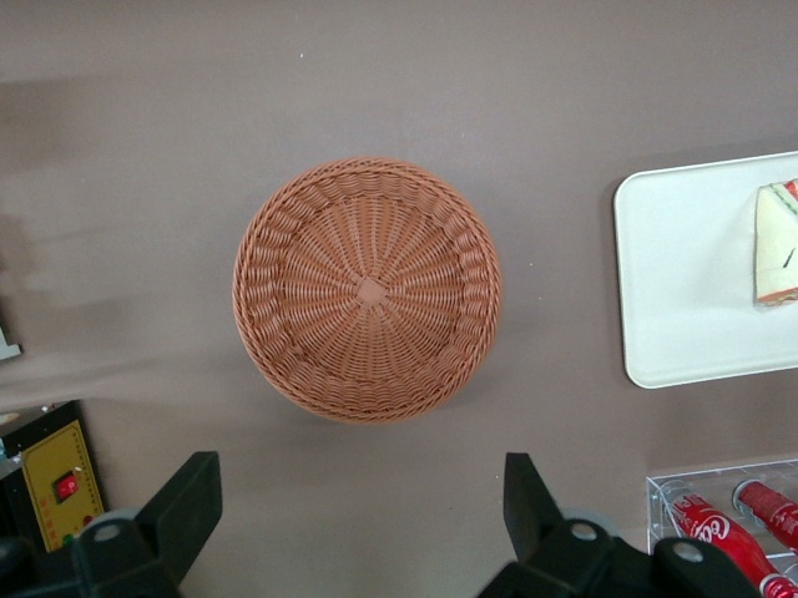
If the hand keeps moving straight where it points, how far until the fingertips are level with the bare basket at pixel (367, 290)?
Close to 16.2 in.
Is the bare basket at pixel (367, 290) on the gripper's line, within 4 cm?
yes
